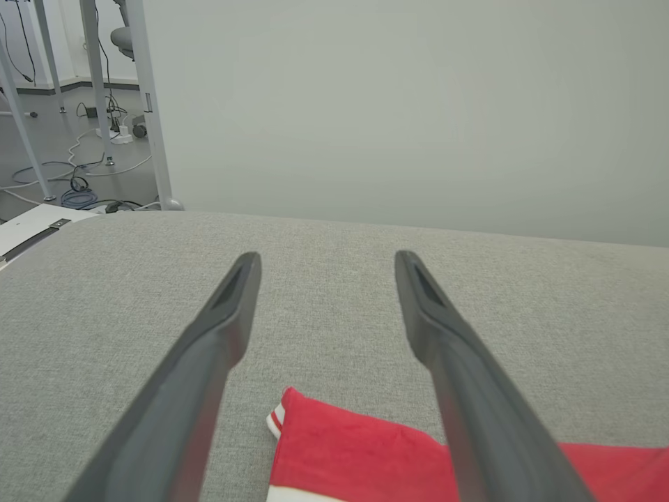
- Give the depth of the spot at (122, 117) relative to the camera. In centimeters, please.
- 188.3 cm
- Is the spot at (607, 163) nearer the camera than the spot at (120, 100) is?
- yes
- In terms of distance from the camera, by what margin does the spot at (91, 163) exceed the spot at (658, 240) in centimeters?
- 68.8 cm
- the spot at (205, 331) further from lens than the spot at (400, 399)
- no
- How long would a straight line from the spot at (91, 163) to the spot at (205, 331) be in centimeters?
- 175.2 cm
